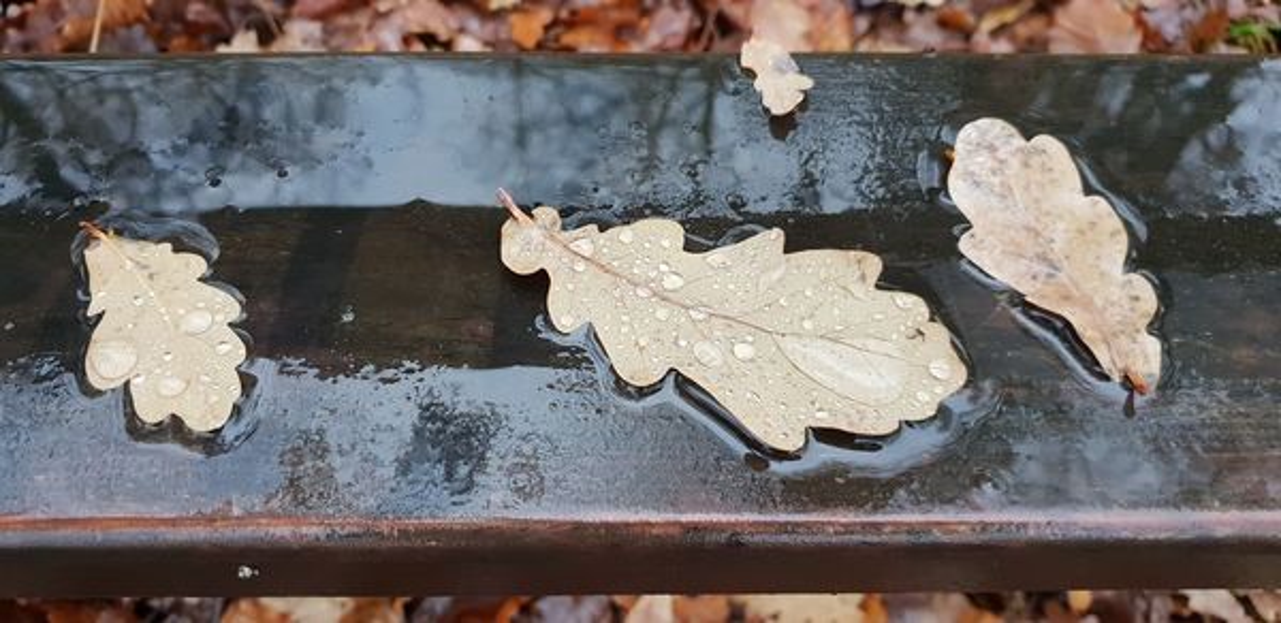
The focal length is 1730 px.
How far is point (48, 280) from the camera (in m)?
0.386
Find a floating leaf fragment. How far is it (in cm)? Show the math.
Position in the image: (746, 323)
Endpoints: (502, 250), (959, 387)
Size in the image = sqrt((959 - 502)^2 + (387 - 250)^2) = 477 px
True size: about 10.3 cm
Depth = focal length * true size / size in the image = 1730 * 10.3 / 477 = 37.4 cm
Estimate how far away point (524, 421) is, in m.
0.366
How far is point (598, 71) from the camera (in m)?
0.426
